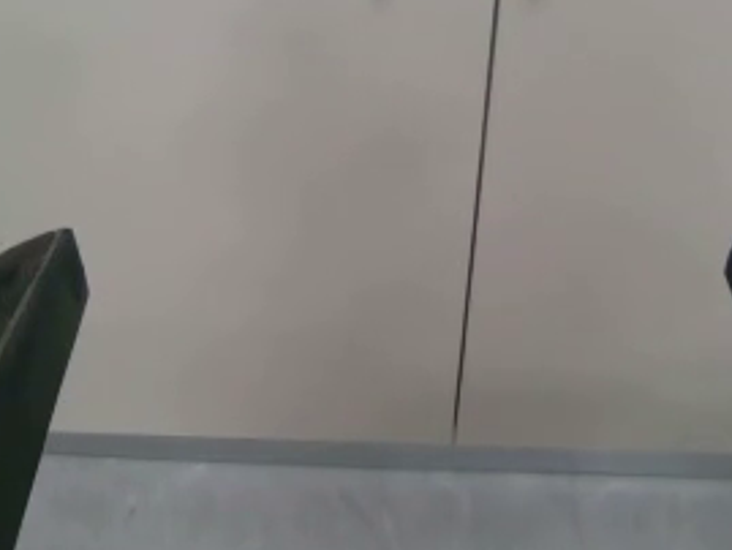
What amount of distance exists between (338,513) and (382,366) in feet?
0.675

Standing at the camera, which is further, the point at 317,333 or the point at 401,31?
the point at 317,333

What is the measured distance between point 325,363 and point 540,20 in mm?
302

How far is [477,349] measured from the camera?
637 mm

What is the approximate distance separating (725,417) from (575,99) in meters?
0.320

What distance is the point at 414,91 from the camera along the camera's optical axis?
0.492 meters

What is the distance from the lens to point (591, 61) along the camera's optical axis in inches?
18.69

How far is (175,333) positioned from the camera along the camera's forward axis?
0.635 metres

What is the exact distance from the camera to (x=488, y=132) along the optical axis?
0.509 meters

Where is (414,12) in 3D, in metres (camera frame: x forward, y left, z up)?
(0.459, -0.024, 0.136)

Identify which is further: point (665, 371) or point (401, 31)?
point (665, 371)

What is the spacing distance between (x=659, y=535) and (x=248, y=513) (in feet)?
1.199

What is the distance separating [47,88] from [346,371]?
293 mm

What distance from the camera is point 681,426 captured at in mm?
687

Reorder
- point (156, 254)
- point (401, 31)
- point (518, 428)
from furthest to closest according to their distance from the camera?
1. point (518, 428)
2. point (156, 254)
3. point (401, 31)

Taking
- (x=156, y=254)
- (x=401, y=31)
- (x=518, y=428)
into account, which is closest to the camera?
(x=401, y=31)

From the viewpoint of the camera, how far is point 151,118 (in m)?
0.509

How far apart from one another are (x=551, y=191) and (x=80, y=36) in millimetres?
285

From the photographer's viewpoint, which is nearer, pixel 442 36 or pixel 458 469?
pixel 442 36

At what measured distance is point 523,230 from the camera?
55.7cm

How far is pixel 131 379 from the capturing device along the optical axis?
672 mm

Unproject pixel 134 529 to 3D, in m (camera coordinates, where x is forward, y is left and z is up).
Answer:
(0.772, 0.208, -0.228)

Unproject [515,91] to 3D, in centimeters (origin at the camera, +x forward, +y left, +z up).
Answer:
(48.8, -8.1, 10.1)
